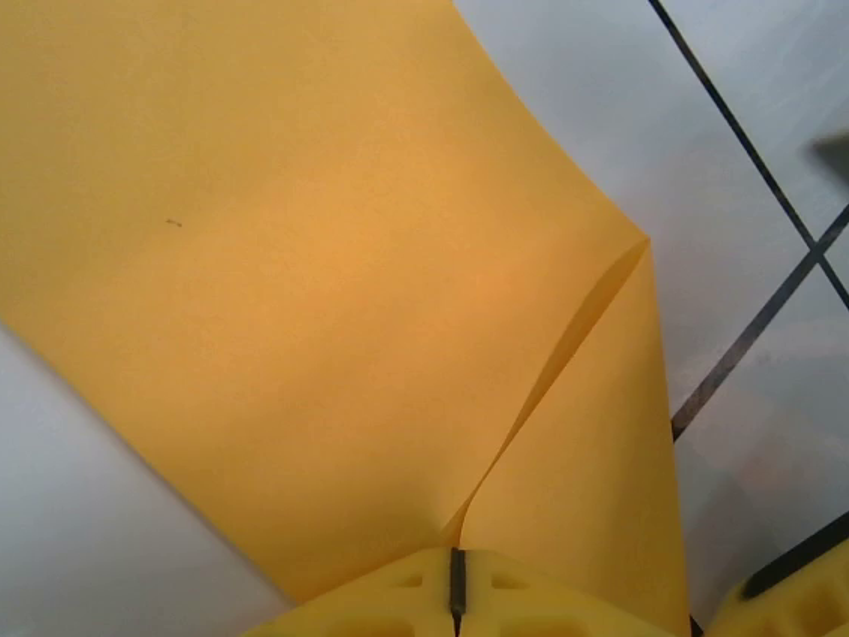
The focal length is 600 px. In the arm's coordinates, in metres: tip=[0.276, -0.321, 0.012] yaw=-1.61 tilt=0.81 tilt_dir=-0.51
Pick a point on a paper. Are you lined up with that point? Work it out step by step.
Paper: at (287, 232)
Where the gripper would land if it went straight down: (445, 577)
Error right in the image ~ -0.029 m
Error up in the image ~ 0.055 m
Image right, in the arm's axes = (cos(yaw), sin(yaw)) = (cos(-1.61), sin(-1.61)) = (-0.039, -0.999)
Image up, in the arm's axes = (-sin(yaw), cos(yaw)) = (0.999, -0.039)
Move = error right * image right + error up * image up = -0.029 * (-0.039, -0.999) + 0.055 * (0.999, -0.039) = (0.056, 0.027) m
Target = tip + move = (0.276, -0.321) + (0.056, 0.027) = (0.332, -0.294) m
Distance to move = sqrt(0.056**2 + 0.027**2) = 0.062 m
Lined up (within 0.02 m)? 0.062 >= 0.02, so no
